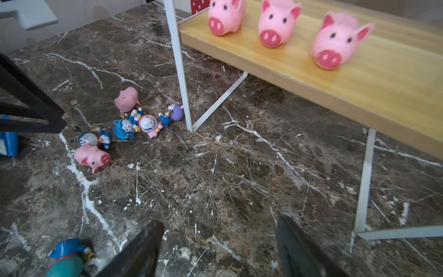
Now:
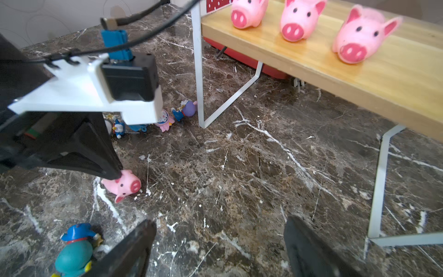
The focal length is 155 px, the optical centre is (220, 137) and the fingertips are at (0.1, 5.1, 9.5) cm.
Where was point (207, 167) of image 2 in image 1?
[197, 172]
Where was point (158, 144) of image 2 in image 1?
[146, 151]
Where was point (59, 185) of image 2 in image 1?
[45, 200]
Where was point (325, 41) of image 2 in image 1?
[304, 46]
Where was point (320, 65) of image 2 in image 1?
[298, 72]
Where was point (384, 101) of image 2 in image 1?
[358, 108]
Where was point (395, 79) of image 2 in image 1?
[370, 83]
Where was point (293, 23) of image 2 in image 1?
[270, 29]
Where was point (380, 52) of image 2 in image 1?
[357, 54]
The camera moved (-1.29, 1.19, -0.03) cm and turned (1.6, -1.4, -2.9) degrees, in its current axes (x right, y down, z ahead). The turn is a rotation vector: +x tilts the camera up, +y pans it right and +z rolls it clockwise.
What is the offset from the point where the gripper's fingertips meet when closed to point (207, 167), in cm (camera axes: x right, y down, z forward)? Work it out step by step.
Match in image 1: (197, 172)
Lens distortion: small
With the camera's turn undone = (197, 172) rotated by (-1.6, 1.4, 2.9) degrees = (199, 175)
Shift in x = 199 - 207 = -8 px, too small to triangulate
Estimated depth ≈ 24.5 cm
Right of the camera ≈ -2.1 cm
Down from the camera ≈ 4.5 cm
Offset = (right, down, depth) - fingertips = (-2.1, 4.5, 24.5) - (0.1, 5.1, 9.5) = (-2.2, -0.6, 15.0) cm
Between the fingers? no
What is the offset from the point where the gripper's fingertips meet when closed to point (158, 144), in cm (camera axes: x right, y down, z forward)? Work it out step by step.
Match in image 1: (146, 151)
Lens distortion: small
With the camera's turn undone = (146, 151) rotated by (-1.6, 1.4, 2.9) degrees = (150, 152)
Shift in x = 150 - 158 = -8 px, too small to triangulate
Estimated depth ≈ 26.4 cm
Right of the camera = (x - centre x) · depth / focal length = (158 - 220) · 26.4 / 155 = -10.6 cm
Down from the camera = (y - centre y) · depth / focal length = (144 - 137) · 26.4 / 155 = 1.2 cm
Offset = (right, down, depth) - fingertips = (-10.6, 1.2, 26.4) - (0.1, 5.1, 9.5) = (-10.7, -3.9, 16.9) cm
Between the fingers? no
